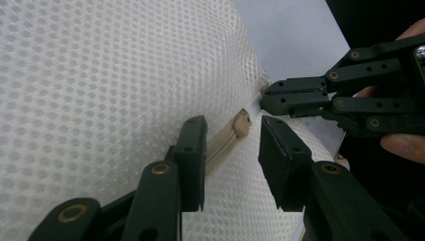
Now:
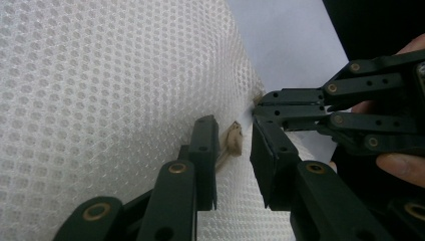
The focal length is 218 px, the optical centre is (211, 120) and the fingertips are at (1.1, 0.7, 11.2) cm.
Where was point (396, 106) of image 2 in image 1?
[399, 88]
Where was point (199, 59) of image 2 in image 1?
[207, 54]
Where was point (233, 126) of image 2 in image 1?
[241, 114]
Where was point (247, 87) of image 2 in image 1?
[253, 78]
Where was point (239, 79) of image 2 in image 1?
[245, 71]
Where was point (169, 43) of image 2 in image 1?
[178, 41]
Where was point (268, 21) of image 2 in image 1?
[271, 18]
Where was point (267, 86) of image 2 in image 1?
[272, 78]
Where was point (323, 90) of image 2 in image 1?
[325, 78]
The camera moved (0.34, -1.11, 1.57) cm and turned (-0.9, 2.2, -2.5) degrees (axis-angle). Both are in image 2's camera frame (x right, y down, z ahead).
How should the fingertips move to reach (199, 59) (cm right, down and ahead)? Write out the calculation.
In image 1: (207, 54)
Lens distortion: small
With the camera's turn undone = (207, 54) rotated by (0.9, -2.2, 2.5) degrees = (202, 50)
Parallax in y = 50 - 59 = -9 px, too small to triangulate
Estimated depth: about 12.3 cm
Right of the camera = (x - centre x) * depth / focal length = (199 - 211) * 12.3 / 218 = -0.7 cm
Down from the camera = (y - centre y) * depth / focal length = (59 - 120) * 12.3 / 218 = -3.4 cm
Offset = (right, down, depth) - fingertips = (-0.7, -3.4, 12.3) - (1.1, 0.7, 11.2) = (-1.8, -4.1, 1.1) cm
Between the fingers? no
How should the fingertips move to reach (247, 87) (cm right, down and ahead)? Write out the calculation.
In image 1: (253, 78)
Lens distortion: small
With the camera's turn undone = (253, 78) rotated by (0.9, -2.2, 2.5) degrees = (246, 76)
Parallax in y = 76 - 87 = -11 px
Pixels from centre = 76 - 120 = -44 px
Depth = (focal length * move down - pixels from centre * move ahead) / parallax = (218 * (-1.11) - (-44) * 1.57) / (-11) = (-241.98 - (-69.08)) / (-11) = -172.9 / (-11) = 15.7 cm
Right of the camera = (x - centre x) * depth / focal length = (247 - 211) * 15.7 / 218 = 2.6 cm
Down from the camera = (y - centre y) * depth / focal length = (87 - 120) * 15.7 / 218 = -2.4 cm
Offset = (right, down, depth) - fingertips = (2.6, -2.4, 15.7) - (1.1, 0.7, 11.2) = (1.5, -3.1, 4.5) cm
Between the fingers? no
